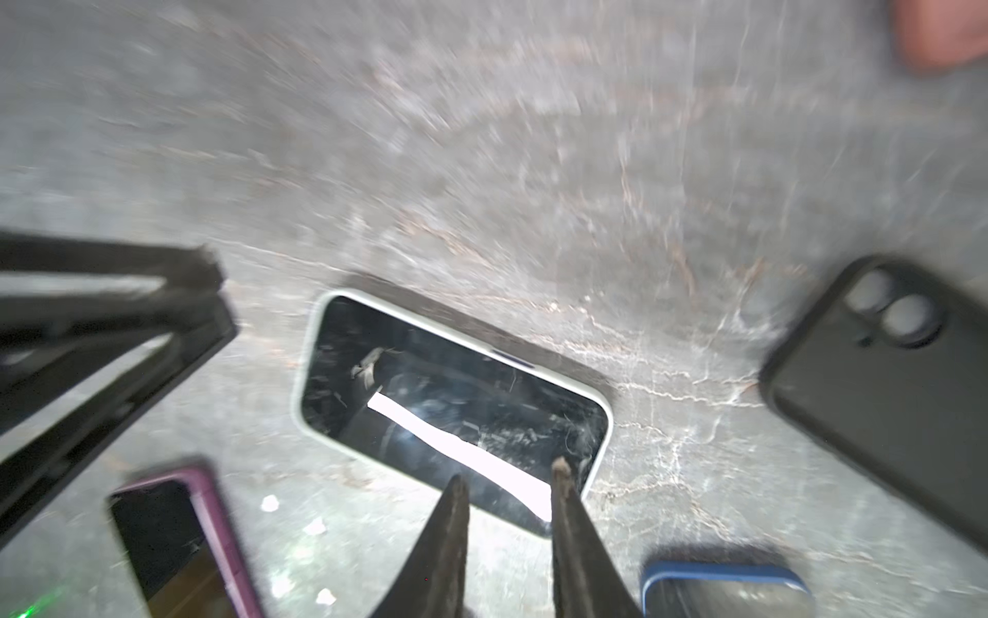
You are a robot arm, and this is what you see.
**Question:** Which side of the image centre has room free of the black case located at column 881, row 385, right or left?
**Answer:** left

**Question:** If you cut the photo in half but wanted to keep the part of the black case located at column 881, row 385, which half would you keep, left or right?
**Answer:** right

